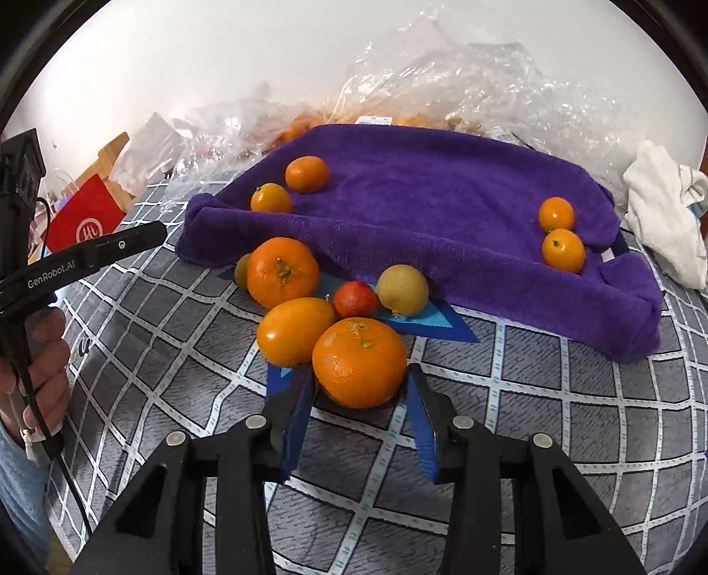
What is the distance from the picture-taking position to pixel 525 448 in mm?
62

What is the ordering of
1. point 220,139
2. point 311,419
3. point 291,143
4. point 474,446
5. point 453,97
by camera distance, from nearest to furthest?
point 474,446 → point 311,419 → point 291,143 → point 453,97 → point 220,139

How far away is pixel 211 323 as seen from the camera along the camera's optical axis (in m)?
0.157

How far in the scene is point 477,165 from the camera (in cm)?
24.8

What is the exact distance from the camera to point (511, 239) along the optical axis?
174mm

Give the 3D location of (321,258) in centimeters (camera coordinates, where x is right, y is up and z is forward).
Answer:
(-2.3, 2.5, 16.3)

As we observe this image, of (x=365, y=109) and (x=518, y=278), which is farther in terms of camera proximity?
(x=365, y=109)

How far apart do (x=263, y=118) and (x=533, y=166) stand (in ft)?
1.172

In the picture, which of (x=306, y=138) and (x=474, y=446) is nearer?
(x=474, y=446)

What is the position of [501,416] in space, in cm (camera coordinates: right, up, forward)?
(6.6, -5.4, 10.7)

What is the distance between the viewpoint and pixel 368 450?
0.104m

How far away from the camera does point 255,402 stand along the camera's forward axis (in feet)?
0.399

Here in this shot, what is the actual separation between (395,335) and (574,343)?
111 mm

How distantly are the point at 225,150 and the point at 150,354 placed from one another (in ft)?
0.980

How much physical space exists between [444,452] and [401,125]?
1.040 feet

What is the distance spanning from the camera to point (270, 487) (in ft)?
0.312

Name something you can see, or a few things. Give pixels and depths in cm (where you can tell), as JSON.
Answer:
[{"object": "small red fruit", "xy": [355, 299], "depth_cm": 13.8}, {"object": "yellow-green fruit", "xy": [401, 290], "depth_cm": 13.6}, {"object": "oval orange fruit", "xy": [294, 330], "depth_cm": 12.2}, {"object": "white cloth", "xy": [663, 212]}, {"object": "purple towel", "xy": [442, 212], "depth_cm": 20.0}]

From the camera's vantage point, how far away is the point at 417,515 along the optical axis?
0.083 meters
